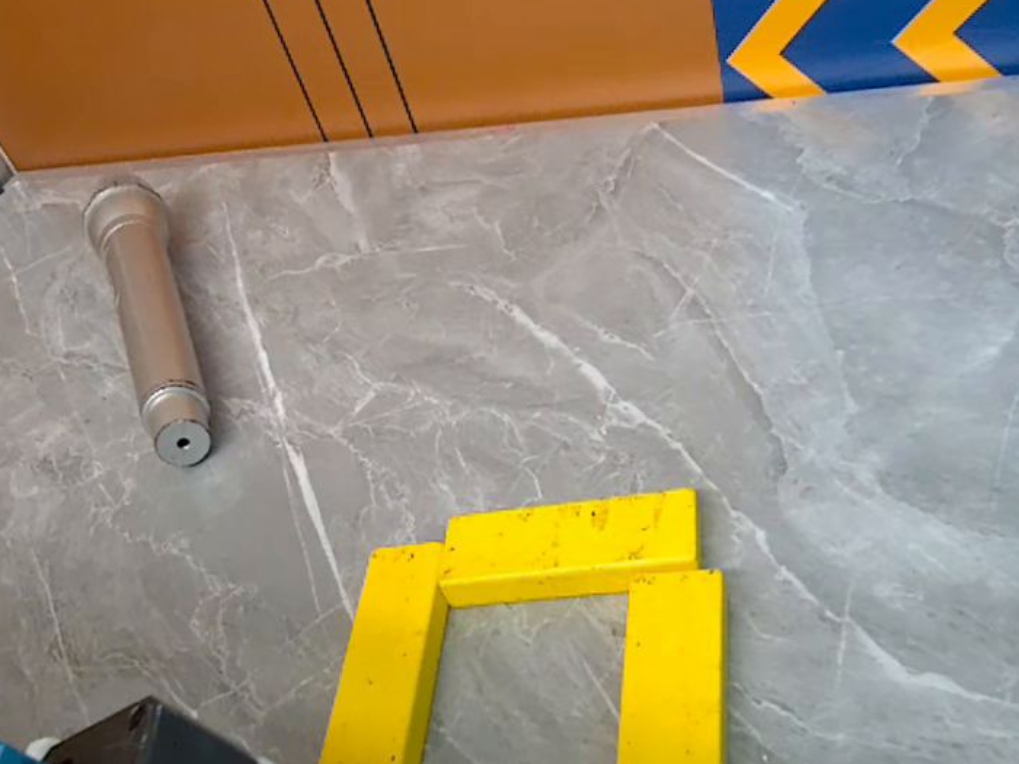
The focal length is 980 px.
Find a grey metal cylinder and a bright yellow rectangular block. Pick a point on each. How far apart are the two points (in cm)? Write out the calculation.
Grey metal cylinder: pixel (128, 221), depth: about 55.2 cm
Bright yellow rectangular block: pixel (555, 549), depth: about 33.7 cm
Offset in the image plane: about 27.9 cm
Depth offset = 55.2 - 33.7 = 21.5 cm
Total distance = sqrt(offset in the image plane^2 + depth offset^2) = sqrt(27.9^2 + 21.5^2) = 35.2 cm
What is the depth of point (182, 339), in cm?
48.2
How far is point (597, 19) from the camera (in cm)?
53.7
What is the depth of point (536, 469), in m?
0.39
